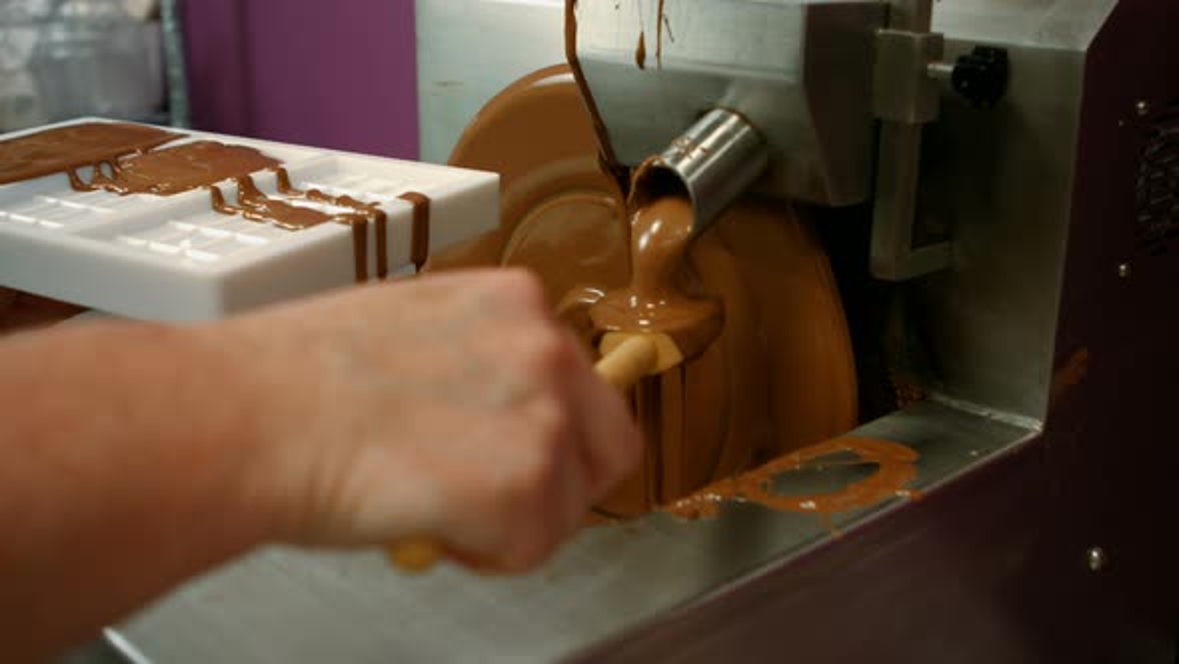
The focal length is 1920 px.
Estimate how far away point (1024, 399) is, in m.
1.43
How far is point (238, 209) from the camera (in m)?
1.53
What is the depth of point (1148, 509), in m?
1.55
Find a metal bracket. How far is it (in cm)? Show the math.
Pixel: (904, 147)
Opposite edges: (900, 281), (908, 13)
Size in the image = √((908 − 900)² + (281 − 13)²) = 268 px
Real size ≈ 19.0 cm
Distance = focal length × real size ÷ size in the image = 1920 × 19.0 ÷ 268 = 136.1 cm
